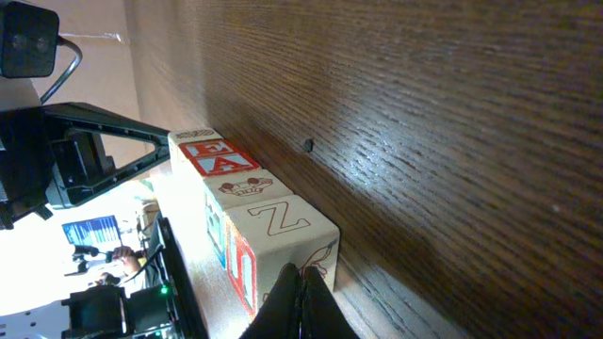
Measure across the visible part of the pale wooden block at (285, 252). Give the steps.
True size ≈ 4.1 cm
Edges: (227, 266), (338, 240)
Size in pixels = sqrt((338 - 227)^2 + (266 - 240)^2) = 114 px
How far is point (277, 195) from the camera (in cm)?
12.2
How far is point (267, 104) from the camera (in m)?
0.135
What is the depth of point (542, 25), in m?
0.046
